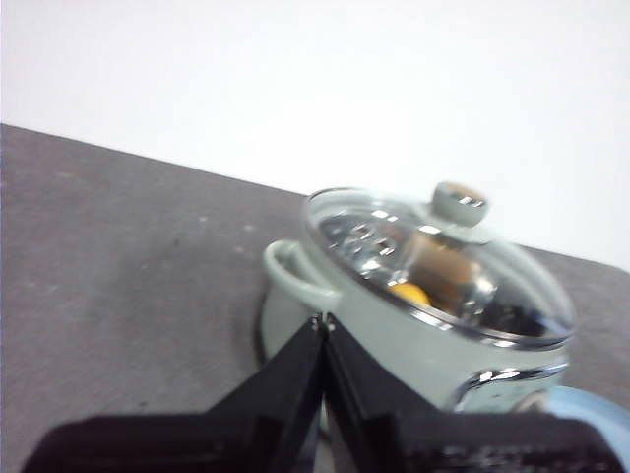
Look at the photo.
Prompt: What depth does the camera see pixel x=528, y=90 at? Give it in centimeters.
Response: I'd estimate 82.1 cm.

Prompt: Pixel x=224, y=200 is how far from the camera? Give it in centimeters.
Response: 69.5 cm or so.

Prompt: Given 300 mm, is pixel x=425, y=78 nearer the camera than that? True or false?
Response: false

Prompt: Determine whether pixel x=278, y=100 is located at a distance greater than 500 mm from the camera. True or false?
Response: true

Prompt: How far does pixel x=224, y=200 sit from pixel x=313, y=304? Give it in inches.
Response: roughly 17.1 in

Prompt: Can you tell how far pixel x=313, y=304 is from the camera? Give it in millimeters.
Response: Roughly 298 mm from the viewpoint.

